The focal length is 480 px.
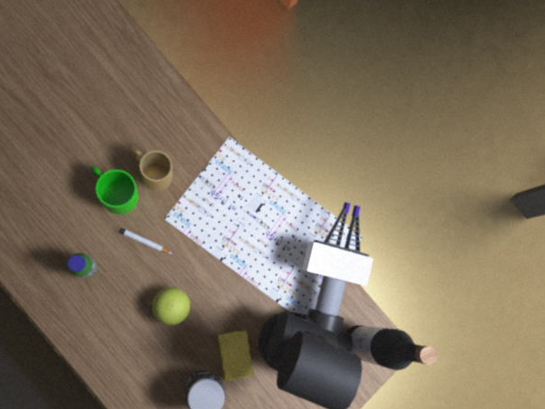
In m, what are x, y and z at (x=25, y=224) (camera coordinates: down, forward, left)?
(0.043, 0.991, 0.518)

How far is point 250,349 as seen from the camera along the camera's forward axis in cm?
103.8

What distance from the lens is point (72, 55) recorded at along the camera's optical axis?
1.085 meters

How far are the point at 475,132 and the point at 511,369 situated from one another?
0.947 m

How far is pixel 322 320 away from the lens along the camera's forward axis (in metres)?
0.977

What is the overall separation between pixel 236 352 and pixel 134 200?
0.383 meters

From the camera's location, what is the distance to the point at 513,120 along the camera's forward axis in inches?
81.64

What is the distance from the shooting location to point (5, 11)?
1073 millimetres

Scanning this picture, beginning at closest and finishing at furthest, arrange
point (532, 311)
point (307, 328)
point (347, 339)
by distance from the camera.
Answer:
point (307, 328) → point (347, 339) → point (532, 311)

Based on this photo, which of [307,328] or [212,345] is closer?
[307,328]

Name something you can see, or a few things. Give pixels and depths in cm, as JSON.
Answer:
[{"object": "marker", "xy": [143, 240], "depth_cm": 102.4}, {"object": "bottle", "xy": [82, 265], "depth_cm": 89.0}, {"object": "mug", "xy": [155, 169], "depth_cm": 106.9}]

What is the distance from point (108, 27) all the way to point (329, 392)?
0.924 metres

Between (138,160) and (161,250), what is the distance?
20.2 cm

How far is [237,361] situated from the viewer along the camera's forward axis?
99.6 cm

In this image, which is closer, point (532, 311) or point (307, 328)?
point (307, 328)

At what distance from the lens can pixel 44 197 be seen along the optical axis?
3.314ft

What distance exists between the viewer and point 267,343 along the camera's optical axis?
3.319ft

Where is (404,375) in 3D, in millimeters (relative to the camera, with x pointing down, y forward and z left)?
(625, 1747, -478)
